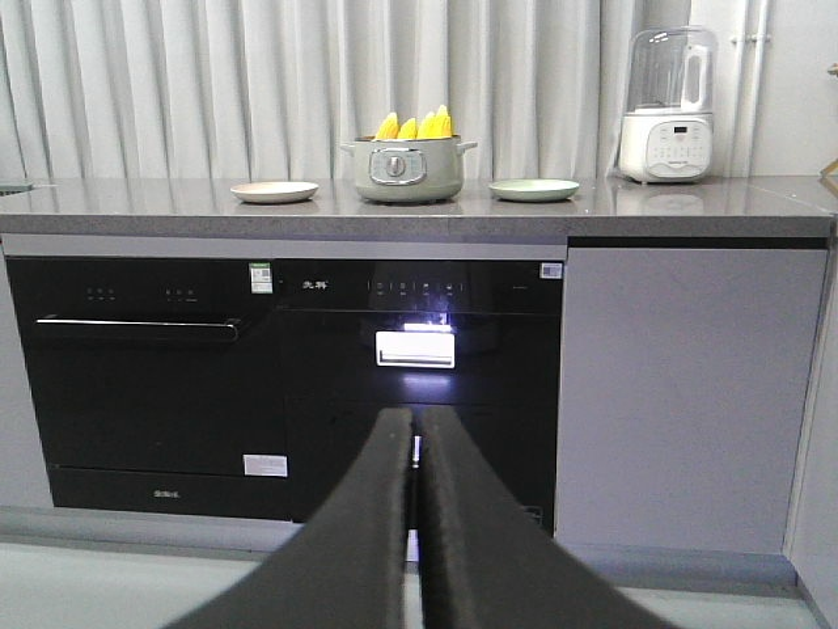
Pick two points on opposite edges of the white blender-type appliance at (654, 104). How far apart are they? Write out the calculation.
True size ≈ 22.0 cm
Endpoints: (624, 104), (711, 105)
Size in pixels = √((711 - 624)² + (105 - 104)²) = 87 px
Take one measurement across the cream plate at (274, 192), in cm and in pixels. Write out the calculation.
True size ≈ 18.0 cm
Endpoints: (232, 192), (316, 192)
Size in pixels = 316 - 232 = 84 px
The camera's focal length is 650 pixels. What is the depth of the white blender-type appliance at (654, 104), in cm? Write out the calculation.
Depth = focal length × true size / size in pixels = 650 × 22.0 / 87 = 164.4 cm
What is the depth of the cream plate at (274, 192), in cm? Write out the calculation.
Depth = focal length × true size / size in pixels = 650 × 18.0 / 84 = 139.3 cm
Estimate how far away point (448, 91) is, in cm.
176.3
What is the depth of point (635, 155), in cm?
158.4
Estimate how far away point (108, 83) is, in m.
1.889
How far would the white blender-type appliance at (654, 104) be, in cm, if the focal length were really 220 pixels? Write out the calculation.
Depth = focal length × true size / size in pixels = 220 × 22.0 / 87 = 55.6 cm
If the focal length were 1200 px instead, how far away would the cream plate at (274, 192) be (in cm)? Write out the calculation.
Depth = focal length × true size / size in pixels = 1200 × 18.0 / 84 = 257.1 cm
